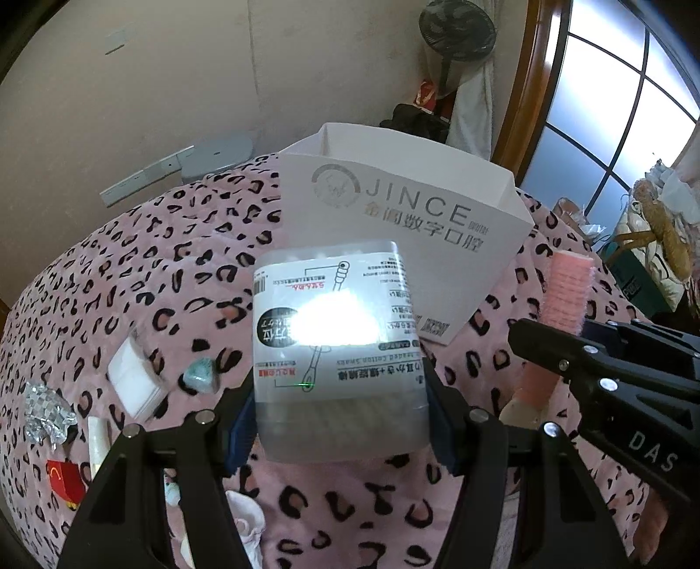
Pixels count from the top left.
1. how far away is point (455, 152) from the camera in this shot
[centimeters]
22cm
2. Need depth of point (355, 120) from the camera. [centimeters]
118cm
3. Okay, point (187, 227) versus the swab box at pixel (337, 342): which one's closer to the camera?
the swab box at pixel (337, 342)
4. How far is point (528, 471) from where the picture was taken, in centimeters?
5cm
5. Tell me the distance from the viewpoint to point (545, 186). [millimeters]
1030mm
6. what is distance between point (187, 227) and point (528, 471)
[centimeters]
51cm
